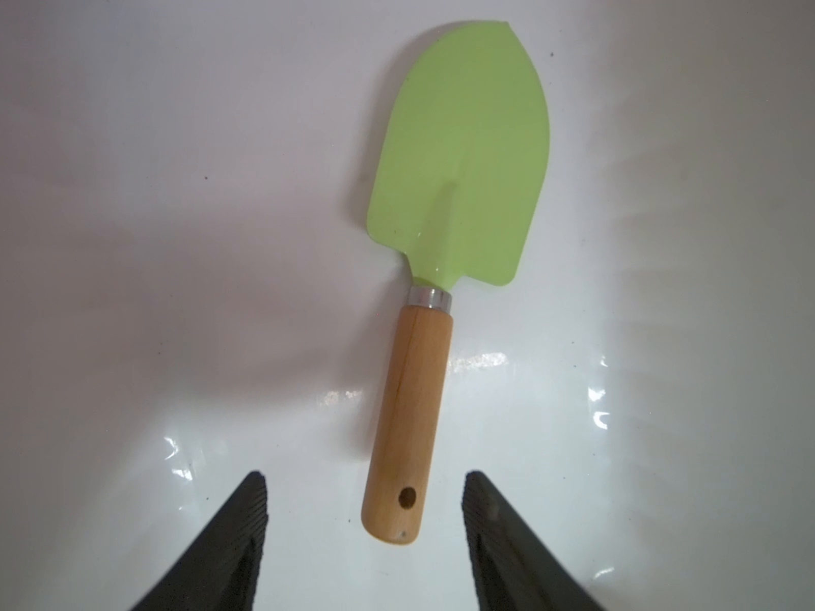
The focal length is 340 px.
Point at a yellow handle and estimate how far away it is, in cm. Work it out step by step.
Location: (394, 497)
Edges: (379, 419), (435, 429)
Size in the image = √((435 − 379)² + (429 − 419)²) = 57 px
Actual size ≈ 2.2 cm
Depth = focal length × actual size ÷ size in the image = 340 × 2.2 ÷ 57 = 13.1 cm
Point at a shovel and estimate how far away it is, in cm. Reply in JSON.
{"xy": [465, 147], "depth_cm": 13.3}
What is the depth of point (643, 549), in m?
0.157
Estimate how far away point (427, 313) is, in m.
0.130
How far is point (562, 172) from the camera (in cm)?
14.3
